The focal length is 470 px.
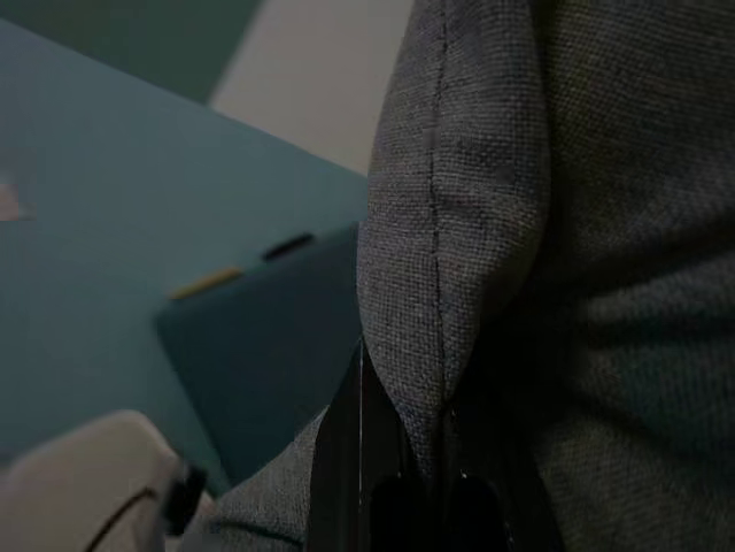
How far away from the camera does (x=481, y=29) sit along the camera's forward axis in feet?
0.224

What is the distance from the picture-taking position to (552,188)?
0.231 ft

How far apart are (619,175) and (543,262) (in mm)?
17

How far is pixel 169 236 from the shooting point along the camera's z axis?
2.857 ft

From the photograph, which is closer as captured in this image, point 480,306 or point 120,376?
point 480,306

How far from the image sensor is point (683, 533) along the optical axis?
7.3cm

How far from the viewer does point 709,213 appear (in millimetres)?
61

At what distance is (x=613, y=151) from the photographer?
0.214 ft

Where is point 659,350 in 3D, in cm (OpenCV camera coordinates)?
(4.3, 1.1, 6.7)

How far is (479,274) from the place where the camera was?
6.8 cm

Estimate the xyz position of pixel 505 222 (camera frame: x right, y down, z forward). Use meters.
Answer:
(0.020, -0.007, 0.067)

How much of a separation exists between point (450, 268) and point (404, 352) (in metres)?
0.015

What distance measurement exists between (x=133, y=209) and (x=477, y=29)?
0.908 m

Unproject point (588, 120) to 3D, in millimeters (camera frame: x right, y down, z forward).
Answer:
(31, -22, 65)

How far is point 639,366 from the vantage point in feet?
0.229

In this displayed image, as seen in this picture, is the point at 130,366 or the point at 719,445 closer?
the point at 719,445

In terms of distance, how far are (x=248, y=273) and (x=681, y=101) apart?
0.860 meters

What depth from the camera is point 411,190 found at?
0.242ft

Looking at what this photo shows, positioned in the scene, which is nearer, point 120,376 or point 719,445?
point 719,445
